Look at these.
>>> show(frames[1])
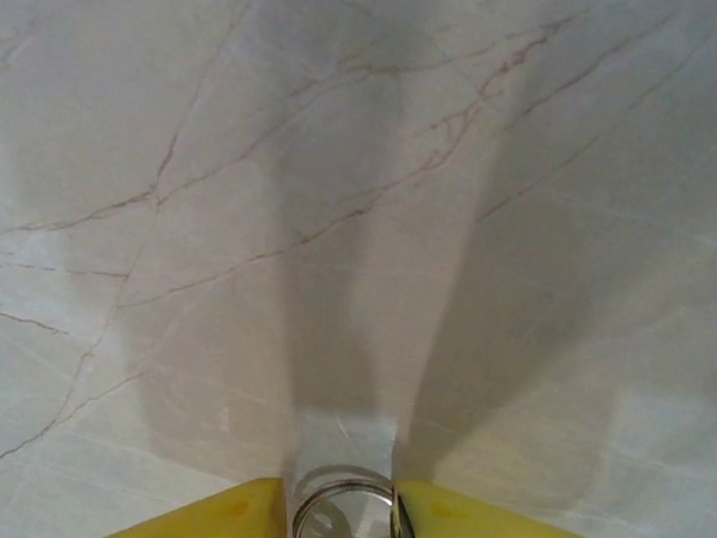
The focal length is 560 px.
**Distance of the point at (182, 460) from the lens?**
About 9.6 centimetres.

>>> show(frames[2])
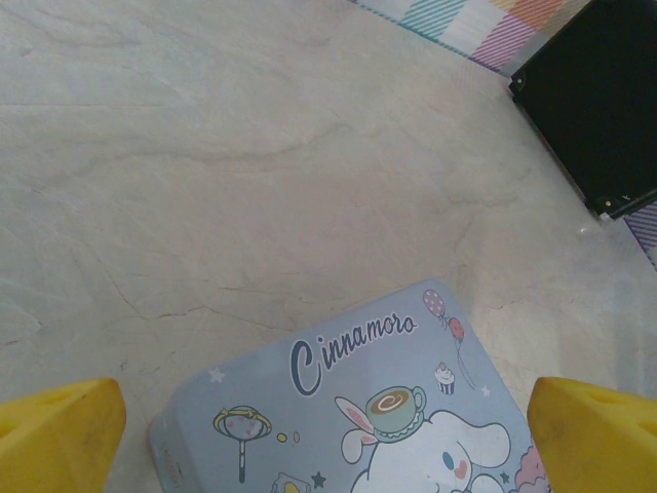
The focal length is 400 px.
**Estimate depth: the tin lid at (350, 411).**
About 17.6 centimetres.

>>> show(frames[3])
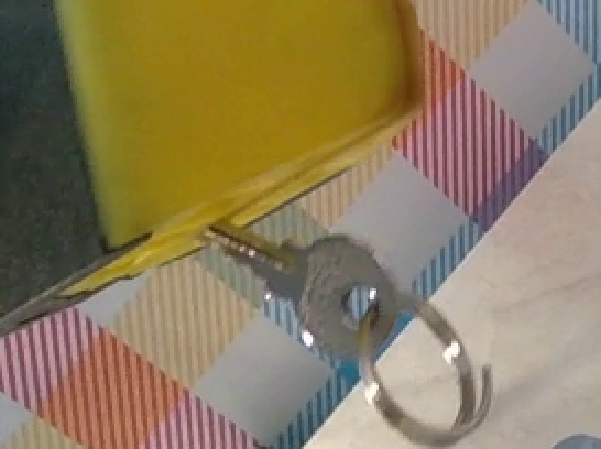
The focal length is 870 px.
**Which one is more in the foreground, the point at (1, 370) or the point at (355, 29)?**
The point at (355, 29).

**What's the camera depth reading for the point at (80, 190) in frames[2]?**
About 24.2 centimetres.

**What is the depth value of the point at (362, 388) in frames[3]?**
About 65.5 centimetres.

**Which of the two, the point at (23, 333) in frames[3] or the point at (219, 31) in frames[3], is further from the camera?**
The point at (23, 333) in frames[3].

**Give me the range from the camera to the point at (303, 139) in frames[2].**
About 37.1 centimetres.

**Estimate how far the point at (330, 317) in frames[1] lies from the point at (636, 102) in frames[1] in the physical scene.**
About 4.8 centimetres.

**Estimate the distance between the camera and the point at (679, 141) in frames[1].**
About 7.0 centimetres.

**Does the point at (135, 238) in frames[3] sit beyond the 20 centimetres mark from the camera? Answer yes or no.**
No.

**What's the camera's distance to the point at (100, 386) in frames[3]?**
About 71.0 centimetres.

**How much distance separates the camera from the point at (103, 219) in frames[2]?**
About 24.1 centimetres.

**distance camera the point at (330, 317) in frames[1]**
About 8.2 centimetres.

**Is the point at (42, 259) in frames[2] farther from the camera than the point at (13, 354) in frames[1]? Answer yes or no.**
Yes.

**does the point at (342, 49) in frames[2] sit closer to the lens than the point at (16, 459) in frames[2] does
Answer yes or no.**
No.

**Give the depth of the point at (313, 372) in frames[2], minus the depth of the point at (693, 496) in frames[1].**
8.6 centimetres.

